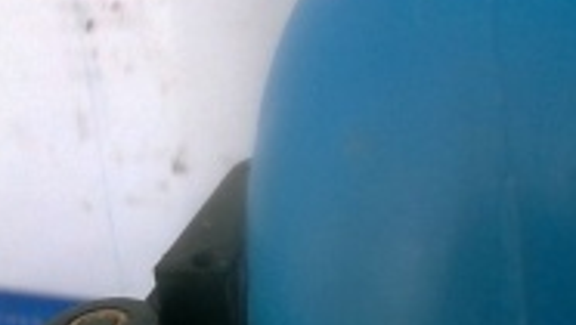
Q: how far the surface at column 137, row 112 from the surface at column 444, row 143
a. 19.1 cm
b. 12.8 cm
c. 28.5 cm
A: c.
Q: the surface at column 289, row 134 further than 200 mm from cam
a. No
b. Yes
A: a.
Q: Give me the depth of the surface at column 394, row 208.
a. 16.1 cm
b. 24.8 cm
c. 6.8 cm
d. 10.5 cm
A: c.
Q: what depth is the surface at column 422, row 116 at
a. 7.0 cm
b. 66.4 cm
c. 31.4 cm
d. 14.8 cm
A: a.
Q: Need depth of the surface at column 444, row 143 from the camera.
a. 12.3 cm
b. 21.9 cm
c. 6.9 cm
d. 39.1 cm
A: c.
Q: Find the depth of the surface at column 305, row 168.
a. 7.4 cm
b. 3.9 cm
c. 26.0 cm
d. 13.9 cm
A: a.
